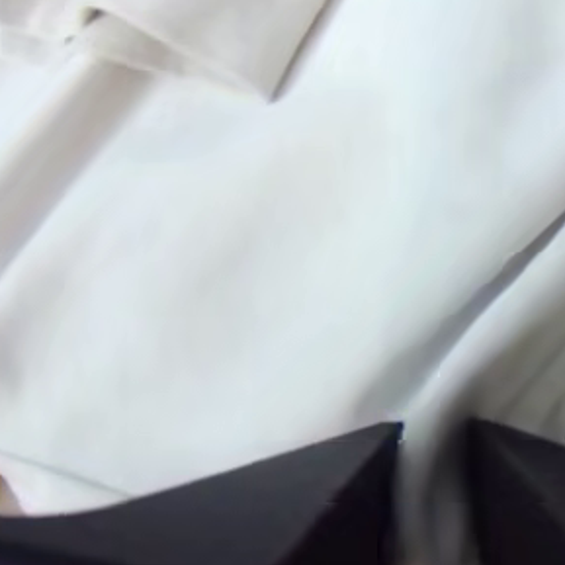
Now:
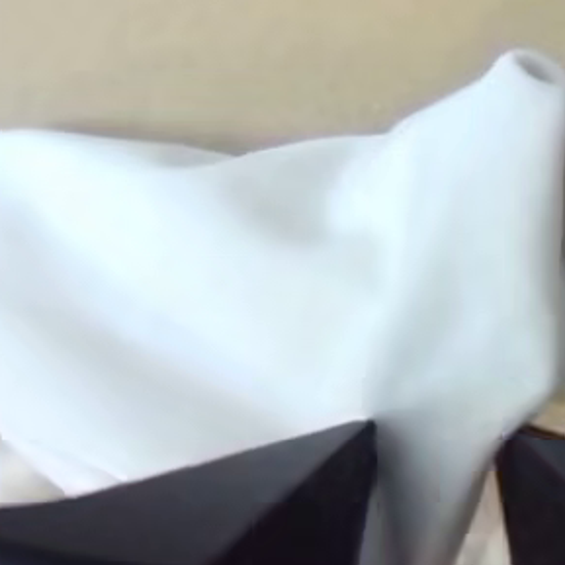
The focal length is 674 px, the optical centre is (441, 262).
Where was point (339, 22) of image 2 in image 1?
out of view
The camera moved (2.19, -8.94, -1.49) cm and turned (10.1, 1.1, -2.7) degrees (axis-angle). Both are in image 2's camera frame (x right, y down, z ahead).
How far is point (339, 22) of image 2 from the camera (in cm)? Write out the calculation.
Match in image 1: out of view, so can't triangulate
Estimated depth ≈ 19.1 cm
